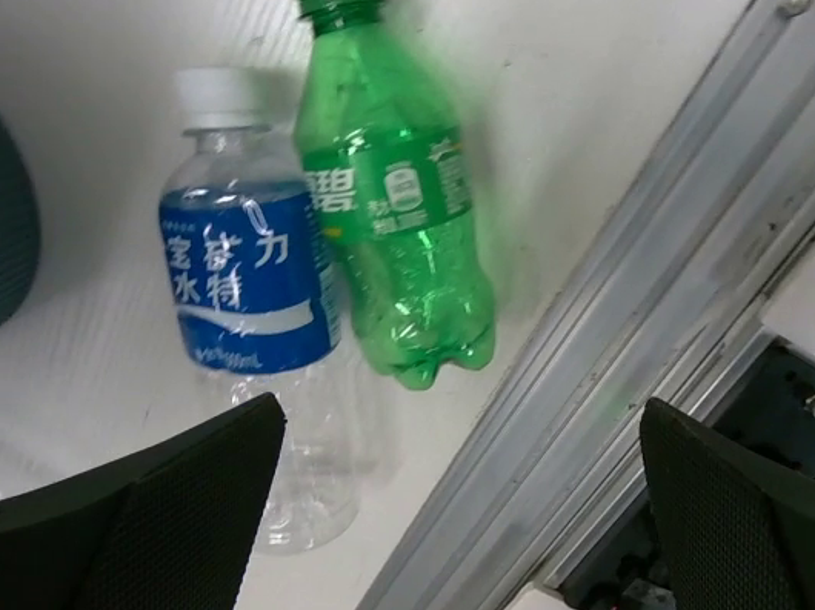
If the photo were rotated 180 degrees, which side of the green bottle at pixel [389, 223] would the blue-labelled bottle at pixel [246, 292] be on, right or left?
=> right
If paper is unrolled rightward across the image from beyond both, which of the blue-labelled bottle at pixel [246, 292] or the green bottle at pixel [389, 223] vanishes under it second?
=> the green bottle
